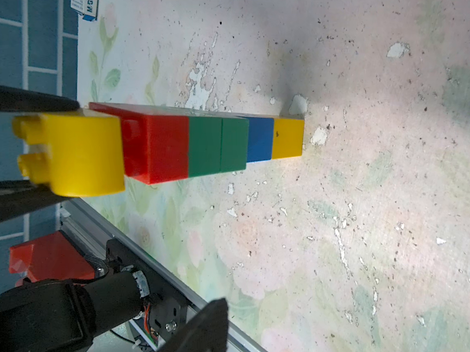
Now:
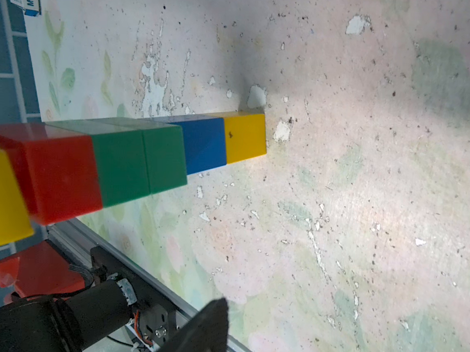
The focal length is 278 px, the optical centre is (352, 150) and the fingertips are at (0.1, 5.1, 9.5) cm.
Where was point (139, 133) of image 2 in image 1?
[220, 120]
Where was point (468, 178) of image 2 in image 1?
out of view
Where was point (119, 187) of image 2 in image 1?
[200, 162]
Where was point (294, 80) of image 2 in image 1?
[336, 92]
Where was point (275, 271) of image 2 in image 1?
[297, 266]
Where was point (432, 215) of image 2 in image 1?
[453, 217]
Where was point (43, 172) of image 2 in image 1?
[155, 139]
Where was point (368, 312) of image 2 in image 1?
[386, 307]
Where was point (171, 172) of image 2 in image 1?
[237, 156]
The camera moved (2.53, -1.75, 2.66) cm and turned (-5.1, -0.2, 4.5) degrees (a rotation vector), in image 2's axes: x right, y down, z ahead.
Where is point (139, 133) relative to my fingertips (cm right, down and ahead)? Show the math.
Same point in image 1: (220, 120)
Lens distortion: small
Corrected for the turn = (220, 120) rotated by (5.1, 0.2, -4.5) degrees = (217, 105)
Parallax in x = 217 − 139 = 78 px
Pixels from centre = 217 − 352 = -135 px
Depth = (focal length × move right − pixels from centre × move ahead) ÷ parallax = (278 × 2.53 − (-135) × 2.66) ÷ 78 = (703.34 − (-359.1)) ÷ 78 = 1062.44 ÷ 78 = 13.6 cm
Right of the camera = (x − centre x) × depth ÷ focal length = (139 − 352) × 13.6 ÷ 278 = -10.4 cm
Down from the camera = (y − centre y) × depth ÷ focal length = (133 − 150) × 13.6 ÷ 278 = -0.8 cm
From the fingertips = (right, down, depth) − fingertips = (-10.4, -0.8, 13.6) − (0.1, 5.1, 9.5) = (-10.5, -5.9, 4.1) cm
Is that point where the fingertips would close? no
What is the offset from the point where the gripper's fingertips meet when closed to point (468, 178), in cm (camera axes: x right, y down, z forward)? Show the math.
Same point in image 1: out of view, so can't triangulate
Estimated depth ≈ 16.1 cm
Right of the camera = (x − centre x) × depth ÷ focal length = (468 − 352) × 16.1 ÷ 278 = 6.7 cm
Down from the camera = (y − centre y) × depth ÷ focal length = (178 − 150) × 16.1 ÷ 278 = 1.6 cm
From the fingertips = (right, down, depth) − fingertips = (6.7, 1.6, 16.1) − (0.1, 5.1, 9.5) = (6.6, -3.5, 6.6) cm
Is that point where the fingertips would close? no
